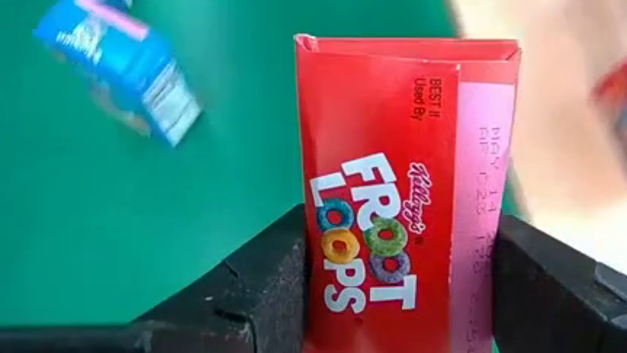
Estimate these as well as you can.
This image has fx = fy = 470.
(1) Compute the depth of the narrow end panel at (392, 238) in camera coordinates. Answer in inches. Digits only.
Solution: 3.5
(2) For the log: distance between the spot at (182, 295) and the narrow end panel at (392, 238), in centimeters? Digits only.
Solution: 4.0
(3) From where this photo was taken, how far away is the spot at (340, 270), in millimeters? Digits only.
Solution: 93
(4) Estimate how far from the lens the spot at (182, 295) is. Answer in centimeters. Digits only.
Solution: 6.8
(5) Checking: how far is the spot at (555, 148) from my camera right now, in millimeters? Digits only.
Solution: 266
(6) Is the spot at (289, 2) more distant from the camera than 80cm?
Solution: no
